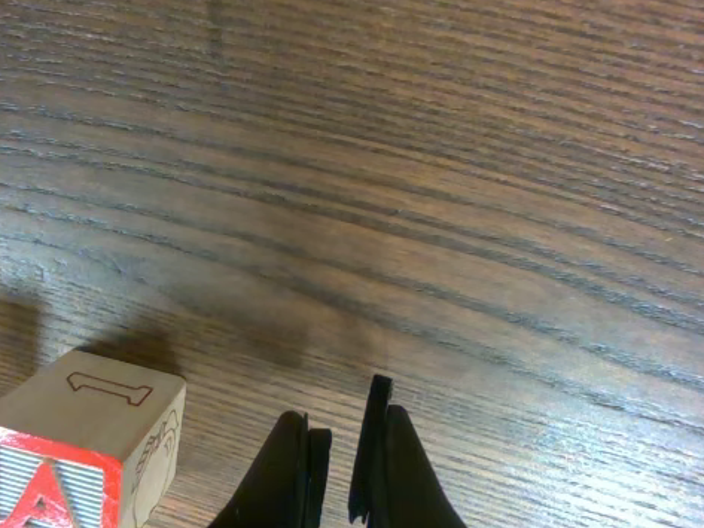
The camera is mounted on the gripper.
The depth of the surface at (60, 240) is 10.3 cm.
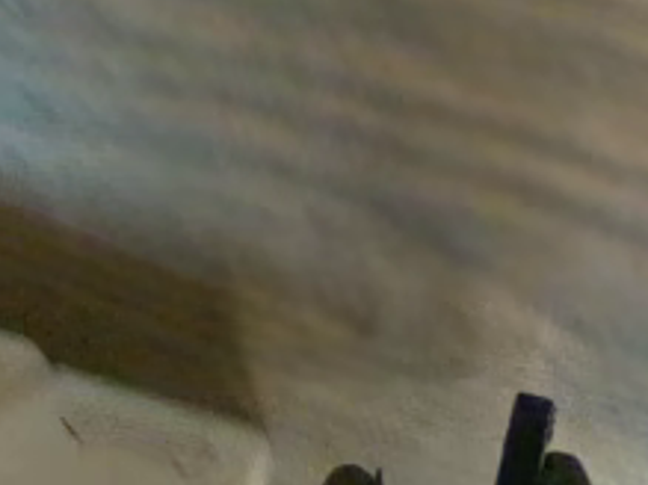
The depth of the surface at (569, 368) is 11.3 cm.
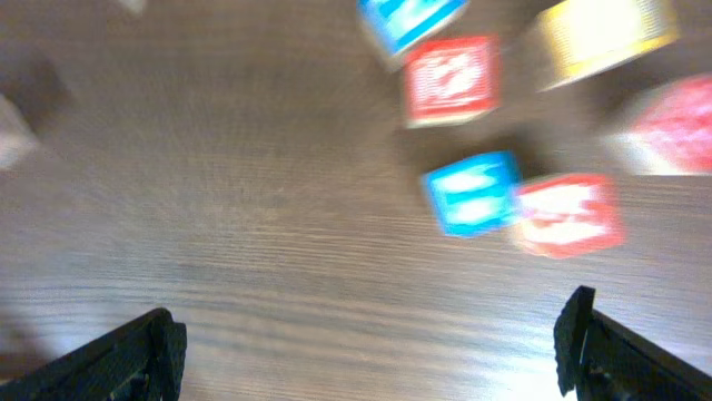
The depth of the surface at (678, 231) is 18.3 cm.
